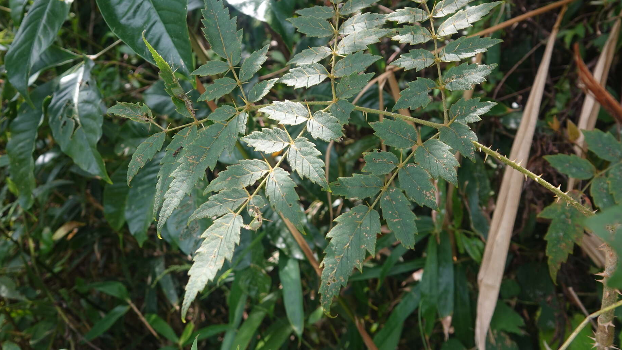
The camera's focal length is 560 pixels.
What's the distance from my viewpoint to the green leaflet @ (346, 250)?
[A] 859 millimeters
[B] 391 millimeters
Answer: B
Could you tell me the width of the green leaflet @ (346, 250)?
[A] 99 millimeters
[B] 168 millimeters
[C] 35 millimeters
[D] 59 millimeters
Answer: C
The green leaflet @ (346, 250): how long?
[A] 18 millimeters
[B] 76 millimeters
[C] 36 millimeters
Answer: B
